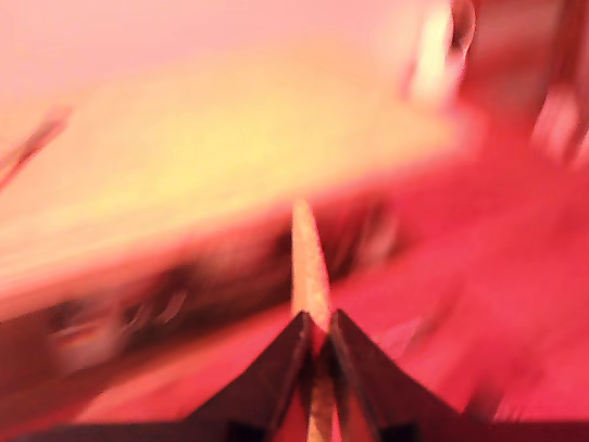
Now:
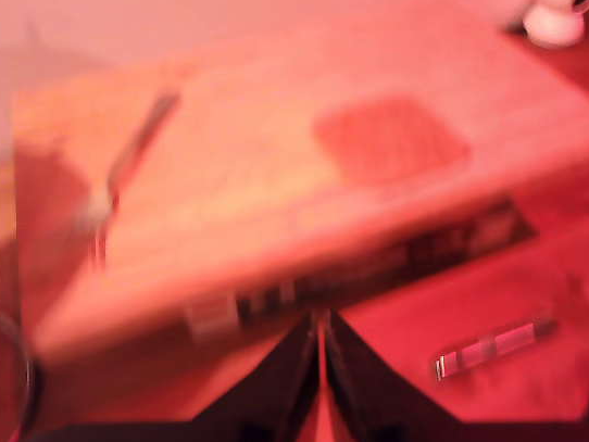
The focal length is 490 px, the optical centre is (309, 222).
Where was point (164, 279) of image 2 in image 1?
[25, 267]
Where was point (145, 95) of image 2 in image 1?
[32, 118]
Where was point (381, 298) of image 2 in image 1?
[276, 306]
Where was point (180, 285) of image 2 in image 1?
[42, 271]
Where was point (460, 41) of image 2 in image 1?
[338, 74]
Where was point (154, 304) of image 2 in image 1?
[13, 291]
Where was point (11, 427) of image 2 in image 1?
out of view
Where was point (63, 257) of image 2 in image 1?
out of view
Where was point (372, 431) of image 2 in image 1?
on the gripper
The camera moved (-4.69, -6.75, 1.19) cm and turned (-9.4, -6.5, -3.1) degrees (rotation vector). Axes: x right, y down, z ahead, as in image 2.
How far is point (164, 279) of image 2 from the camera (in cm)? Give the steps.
In image 1: (25, 267)
Lens distortion: small
Corrected for the turn = (25, 267) rotated by (9.4, 6.5, 3.1) degrees = (95, 173)
Shift in y = 173 - 279 = -106 px
Pixels from centre = 173 - 222 = -49 px
Depth = (focal length * move down - pixels from centre * move ahead) / shift = (490 * (-6.75) - (-49) * 1.19) / (-106) = (-3307.5 - (-58.31)) / (-106) = -3249.19 / (-106) = 30.7 cm
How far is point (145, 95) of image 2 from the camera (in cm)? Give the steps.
In image 1: (32, 118)
Lens distortion: small
Corrected for the turn = (32, 118) rotated by (9.4, 6.5, 3.1) degrees = (97, 25)
Shift in y = 25 - 95 = -70 px
Pixels from centre = 25 - 222 = -197 px
Depth = (focal length * move down - pixels from centre * move ahead) / shift = (490 * (-6.75) - (-197) * 1.19) / (-70) = (-3307.5 - (-234.43)) / (-70) = -3073.07 / (-70) = 43.9 cm
